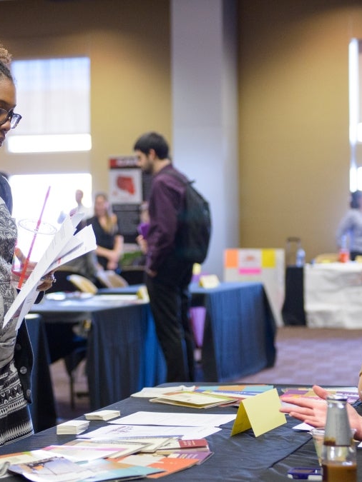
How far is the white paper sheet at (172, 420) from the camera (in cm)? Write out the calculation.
Edge pixels: (119, 417), (232, 421)
True size ≈ 24.3 cm
Apparent size = √((232 - 119)² + (421 - 417)²) = 113 px
Focal length ≈ 880 px
Distance from the camera = focal length × true size / apparent size = 880 × 24.3 / 113 = 189.2 cm
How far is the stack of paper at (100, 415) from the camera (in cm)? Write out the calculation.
Edge pixels: (84, 415), (120, 415)
True size ≈ 7.9 cm
Apparent size = 120 - 84 = 36 px
Distance from the camera = focal length × true size / apparent size = 880 × 7.9 / 36 = 193.1 cm
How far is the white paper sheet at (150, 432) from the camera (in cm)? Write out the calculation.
Edge pixels: (88, 432), (217, 432)
True size ≈ 25.5 cm
Apparent size = 217 - 88 = 129 px
Distance from the camera = focal length × true size / apparent size = 880 × 25.5 / 129 = 174.0 cm
